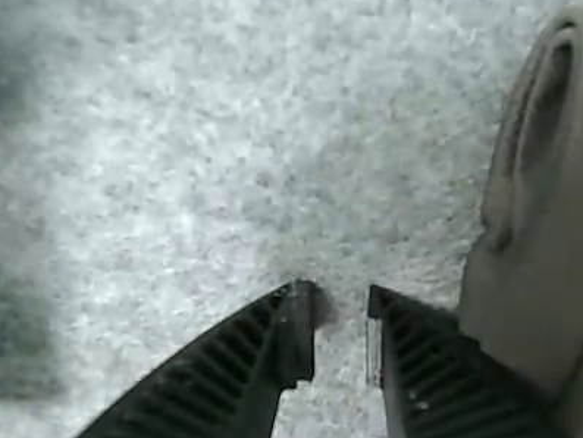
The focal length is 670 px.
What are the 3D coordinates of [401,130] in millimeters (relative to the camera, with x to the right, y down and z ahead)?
(18, -14, 106)

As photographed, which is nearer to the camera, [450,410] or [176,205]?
[450,410]

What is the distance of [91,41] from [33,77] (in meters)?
0.011

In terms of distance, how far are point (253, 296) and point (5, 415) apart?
0.056 m

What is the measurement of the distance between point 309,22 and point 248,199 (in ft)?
0.102

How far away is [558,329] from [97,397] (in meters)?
0.086

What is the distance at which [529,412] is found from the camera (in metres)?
0.089

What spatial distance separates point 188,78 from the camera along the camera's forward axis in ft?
0.345

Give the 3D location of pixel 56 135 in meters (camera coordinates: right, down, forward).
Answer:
(-0.038, -0.013, 0.111)

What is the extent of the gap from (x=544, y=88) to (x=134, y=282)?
0.249 feet

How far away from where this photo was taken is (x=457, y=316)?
12.0cm

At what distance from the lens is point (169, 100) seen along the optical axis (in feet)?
0.351

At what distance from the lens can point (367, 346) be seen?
0.123 meters

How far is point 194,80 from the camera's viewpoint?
0.105 m

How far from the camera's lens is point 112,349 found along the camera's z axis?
0.128 m

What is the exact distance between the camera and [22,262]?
0.121m

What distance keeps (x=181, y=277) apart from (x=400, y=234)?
3.9 centimetres

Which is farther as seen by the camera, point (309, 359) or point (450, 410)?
point (309, 359)

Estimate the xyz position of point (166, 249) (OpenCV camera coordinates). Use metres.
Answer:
(-0.022, 0.005, 0.118)

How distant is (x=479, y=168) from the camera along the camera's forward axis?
108 millimetres
